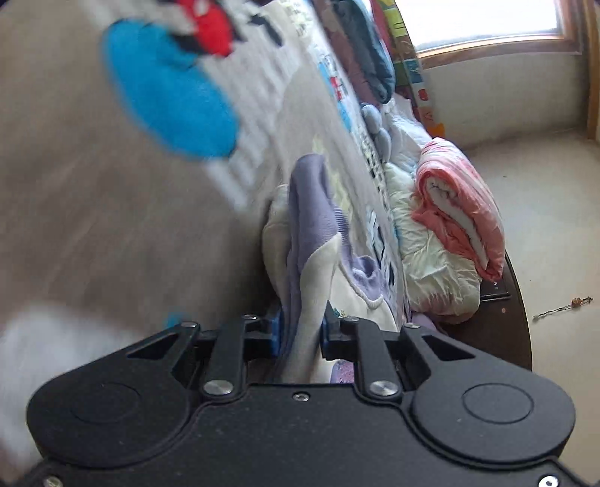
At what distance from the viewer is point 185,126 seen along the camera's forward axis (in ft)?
0.463

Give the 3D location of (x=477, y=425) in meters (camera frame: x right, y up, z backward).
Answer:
(0.038, -0.040, -0.042)

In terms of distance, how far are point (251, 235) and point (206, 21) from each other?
18.9cm

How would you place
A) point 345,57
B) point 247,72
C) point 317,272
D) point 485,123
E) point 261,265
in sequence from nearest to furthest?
point 317,272 < point 261,265 < point 247,72 < point 345,57 < point 485,123

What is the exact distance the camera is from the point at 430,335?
0.087m

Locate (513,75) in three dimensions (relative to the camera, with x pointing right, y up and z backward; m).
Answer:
(1.419, 1.113, -1.216)

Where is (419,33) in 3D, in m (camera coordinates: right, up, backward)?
(0.728, 1.285, -1.261)

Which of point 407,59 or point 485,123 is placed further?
point 485,123

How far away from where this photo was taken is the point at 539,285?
1.046 metres

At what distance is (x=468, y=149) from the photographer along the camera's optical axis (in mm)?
1755

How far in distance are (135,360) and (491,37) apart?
212.9cm

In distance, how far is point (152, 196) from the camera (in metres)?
0.115

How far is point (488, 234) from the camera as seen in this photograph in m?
0.956

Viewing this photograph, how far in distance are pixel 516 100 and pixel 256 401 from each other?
88.82 inches

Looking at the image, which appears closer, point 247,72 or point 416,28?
point 247,72

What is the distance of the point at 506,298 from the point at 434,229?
1.980 ft

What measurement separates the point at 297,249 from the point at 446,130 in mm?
2000

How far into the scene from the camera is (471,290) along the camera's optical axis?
3.085ft

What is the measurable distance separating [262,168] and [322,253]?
108 mm

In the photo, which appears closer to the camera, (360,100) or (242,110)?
(242,110)

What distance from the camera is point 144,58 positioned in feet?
0.370

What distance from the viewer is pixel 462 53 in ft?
3.996

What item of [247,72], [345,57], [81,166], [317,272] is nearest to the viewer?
[81,166]
